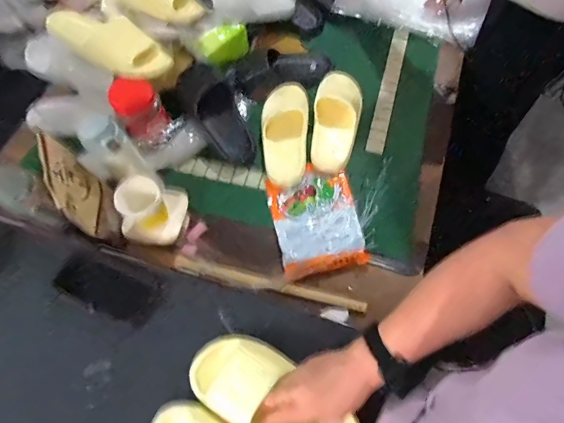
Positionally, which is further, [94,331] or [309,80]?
[309,80]

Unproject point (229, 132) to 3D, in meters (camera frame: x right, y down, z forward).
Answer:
(-0.115, -0.178, 0.859)

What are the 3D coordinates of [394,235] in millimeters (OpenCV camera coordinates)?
(224, 48, 737)

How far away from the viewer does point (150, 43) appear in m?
0.812

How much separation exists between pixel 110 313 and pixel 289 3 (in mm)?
841

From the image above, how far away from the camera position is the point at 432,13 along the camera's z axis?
0.991 meters

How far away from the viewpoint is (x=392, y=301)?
68.6 cm

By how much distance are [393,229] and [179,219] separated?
0.420 metres

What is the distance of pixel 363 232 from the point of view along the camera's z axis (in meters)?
0.740

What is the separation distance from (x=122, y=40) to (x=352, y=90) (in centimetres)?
49.4

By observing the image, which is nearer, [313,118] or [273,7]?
[313,118]

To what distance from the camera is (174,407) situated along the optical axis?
53.9cm

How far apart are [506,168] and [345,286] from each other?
132.2 cm

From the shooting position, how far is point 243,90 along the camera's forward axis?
898mm

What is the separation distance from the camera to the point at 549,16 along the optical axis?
74.1 centimetres

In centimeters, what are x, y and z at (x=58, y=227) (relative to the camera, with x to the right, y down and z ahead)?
(-39.0, 2.8, 69.1)

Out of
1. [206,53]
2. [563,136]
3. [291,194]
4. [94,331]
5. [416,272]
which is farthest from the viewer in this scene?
[563,136]

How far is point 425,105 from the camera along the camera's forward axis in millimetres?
933

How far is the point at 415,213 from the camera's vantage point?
0.761m

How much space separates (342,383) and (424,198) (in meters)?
0.468

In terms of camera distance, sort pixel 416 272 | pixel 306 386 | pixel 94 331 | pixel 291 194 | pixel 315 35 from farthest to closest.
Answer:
pixel 315 35
pixel 291 194
pixel 416 272
pixel 94 331
pixel 306 386

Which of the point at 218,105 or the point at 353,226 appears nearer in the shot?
the point at 353,226

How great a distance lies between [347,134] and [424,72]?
0.303m
